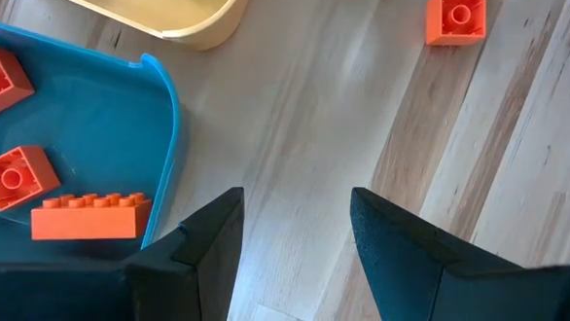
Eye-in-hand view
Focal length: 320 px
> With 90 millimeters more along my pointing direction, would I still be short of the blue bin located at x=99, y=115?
Yes
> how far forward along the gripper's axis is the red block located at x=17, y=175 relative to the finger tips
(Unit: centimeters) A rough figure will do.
9 centimeters
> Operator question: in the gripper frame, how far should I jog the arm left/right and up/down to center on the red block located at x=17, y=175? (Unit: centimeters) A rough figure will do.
Left: 18 centimeters, then down: 3 centimeters
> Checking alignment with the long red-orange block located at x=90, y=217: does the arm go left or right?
Left
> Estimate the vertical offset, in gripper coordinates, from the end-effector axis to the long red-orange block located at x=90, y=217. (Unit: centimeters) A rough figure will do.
Down: 5 centimeters
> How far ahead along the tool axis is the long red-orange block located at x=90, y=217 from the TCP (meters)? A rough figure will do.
0.07 meters
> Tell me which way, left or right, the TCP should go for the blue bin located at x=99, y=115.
Left
